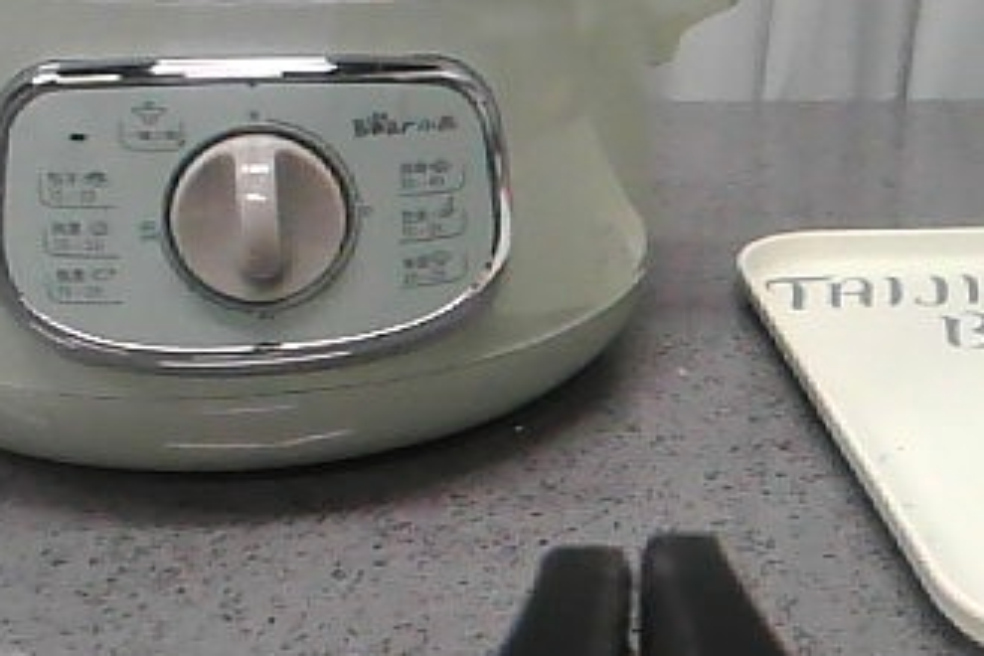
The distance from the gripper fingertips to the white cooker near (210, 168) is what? 23.6 cm
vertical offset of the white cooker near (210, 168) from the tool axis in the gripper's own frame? 2.8 cm down
